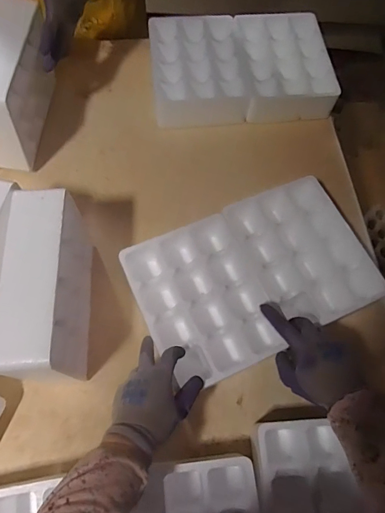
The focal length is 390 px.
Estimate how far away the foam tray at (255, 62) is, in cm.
85.5
